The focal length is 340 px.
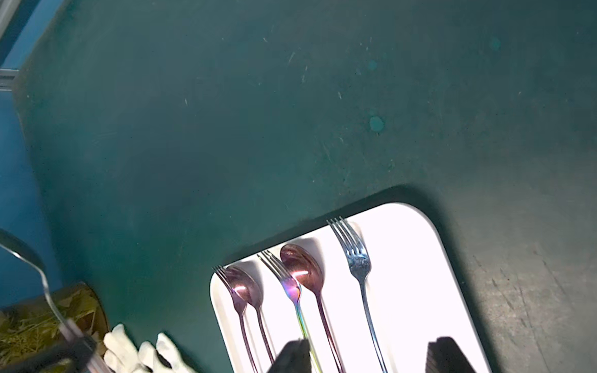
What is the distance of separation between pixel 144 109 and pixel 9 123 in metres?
0.51

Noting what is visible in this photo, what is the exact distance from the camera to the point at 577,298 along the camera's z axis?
7.92 inches

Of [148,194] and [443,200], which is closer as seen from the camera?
[443,200]

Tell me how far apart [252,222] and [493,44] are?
29.3cm

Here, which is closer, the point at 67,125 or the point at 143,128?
the point at 143,128

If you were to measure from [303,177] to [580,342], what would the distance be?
25.5 centimetres

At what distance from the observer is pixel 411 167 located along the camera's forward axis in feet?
0.88

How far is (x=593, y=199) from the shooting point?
18.8 cm

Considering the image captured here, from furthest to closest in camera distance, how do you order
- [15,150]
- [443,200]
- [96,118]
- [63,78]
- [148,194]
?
[15,150] > [63,78] > [96,118] > [148,194] > [443,200]

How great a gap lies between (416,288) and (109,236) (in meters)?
0.54

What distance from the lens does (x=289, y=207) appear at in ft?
1.19

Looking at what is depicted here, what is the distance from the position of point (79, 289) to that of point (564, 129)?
30.54 inches

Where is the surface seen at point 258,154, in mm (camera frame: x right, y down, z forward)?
(-39, -33, 383)

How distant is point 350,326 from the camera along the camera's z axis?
0.33m

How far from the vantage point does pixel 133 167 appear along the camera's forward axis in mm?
557

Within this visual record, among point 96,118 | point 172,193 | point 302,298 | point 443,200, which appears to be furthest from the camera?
point 96,118

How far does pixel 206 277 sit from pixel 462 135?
0.36 m

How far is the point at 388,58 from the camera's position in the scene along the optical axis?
0.881 ft

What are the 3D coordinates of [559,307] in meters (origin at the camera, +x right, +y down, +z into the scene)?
(0.179, 0.078, 0.209)

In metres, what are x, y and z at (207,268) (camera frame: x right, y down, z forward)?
(-0.110, 0.096, 0.473)

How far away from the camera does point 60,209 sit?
76.2 centimetres

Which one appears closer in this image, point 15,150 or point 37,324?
point 37,324

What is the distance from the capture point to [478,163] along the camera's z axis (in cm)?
23.2
